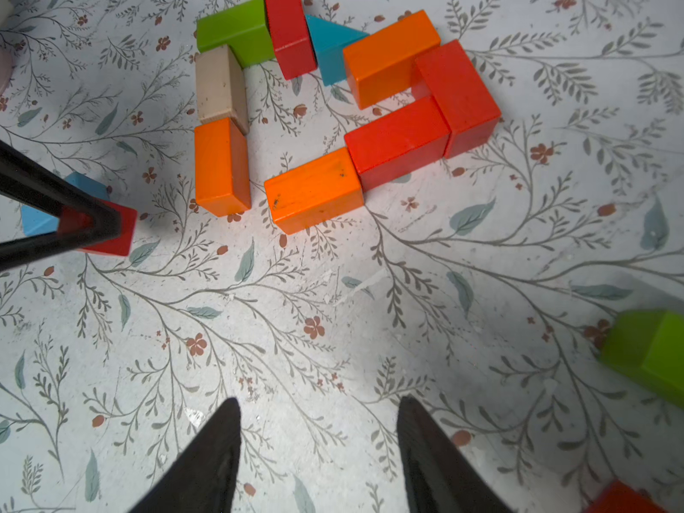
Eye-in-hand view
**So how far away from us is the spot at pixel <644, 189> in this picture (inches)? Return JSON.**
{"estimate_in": 7.1}

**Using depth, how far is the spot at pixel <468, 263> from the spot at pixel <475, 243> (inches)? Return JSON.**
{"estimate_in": 0.5}

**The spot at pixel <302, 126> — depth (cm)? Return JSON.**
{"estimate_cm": 22.8}

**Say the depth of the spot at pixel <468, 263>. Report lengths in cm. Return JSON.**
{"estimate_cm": 18.7}

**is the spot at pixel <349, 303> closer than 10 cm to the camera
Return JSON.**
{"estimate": false}

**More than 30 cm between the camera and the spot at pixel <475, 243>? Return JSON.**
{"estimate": false}

